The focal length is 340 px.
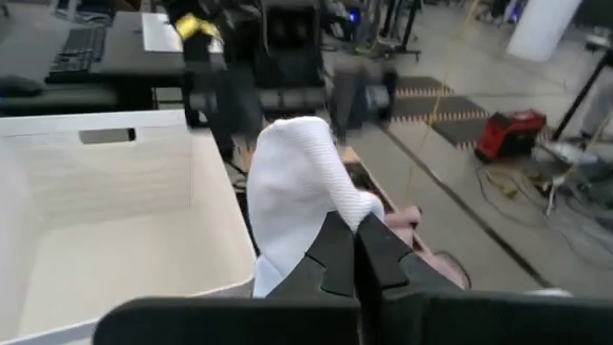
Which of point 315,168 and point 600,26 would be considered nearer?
point 315,168

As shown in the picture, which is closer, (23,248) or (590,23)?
(23,248)

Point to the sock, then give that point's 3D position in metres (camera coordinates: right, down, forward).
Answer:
(295,189), at (-0.004, 0.006, 0.119)

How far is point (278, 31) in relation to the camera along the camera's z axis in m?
0.26

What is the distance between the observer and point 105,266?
55.4 cm

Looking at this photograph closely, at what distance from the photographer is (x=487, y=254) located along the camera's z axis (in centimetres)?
191.4

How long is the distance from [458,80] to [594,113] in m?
1.72

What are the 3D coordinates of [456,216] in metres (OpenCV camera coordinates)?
(0.951, 0.282, 2.166)

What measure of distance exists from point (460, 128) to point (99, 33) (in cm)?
298.2

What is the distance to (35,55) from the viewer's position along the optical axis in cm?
98.9

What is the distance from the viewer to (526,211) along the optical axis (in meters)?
2.30

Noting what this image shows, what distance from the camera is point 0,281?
468 millimetres

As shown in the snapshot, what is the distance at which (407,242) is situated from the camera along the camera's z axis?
633 mm

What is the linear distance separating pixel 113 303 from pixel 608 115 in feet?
11.38

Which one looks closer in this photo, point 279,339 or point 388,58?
point 279,339

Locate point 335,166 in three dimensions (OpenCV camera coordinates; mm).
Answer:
(9, -2, 105)

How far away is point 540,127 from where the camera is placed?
2.72m

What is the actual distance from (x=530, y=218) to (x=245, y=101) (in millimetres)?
2509
